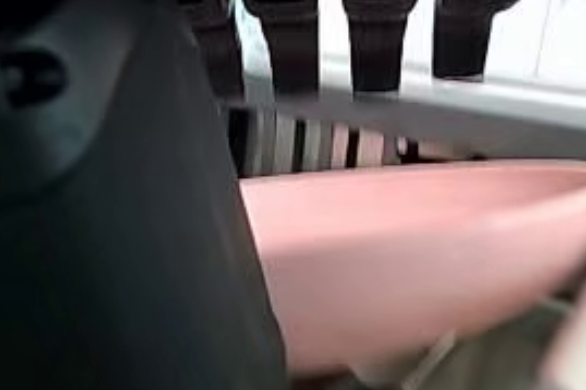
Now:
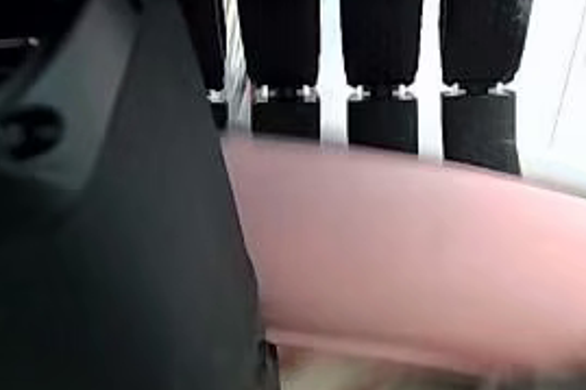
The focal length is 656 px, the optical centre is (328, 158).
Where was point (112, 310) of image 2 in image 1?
on the gripper
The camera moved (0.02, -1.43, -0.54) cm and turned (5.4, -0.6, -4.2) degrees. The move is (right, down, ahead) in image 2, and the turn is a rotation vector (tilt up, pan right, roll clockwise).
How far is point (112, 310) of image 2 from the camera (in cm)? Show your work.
In image 1: it moves with the camera, so can't triangulate
Estimated depth ≈ 5.3 cm
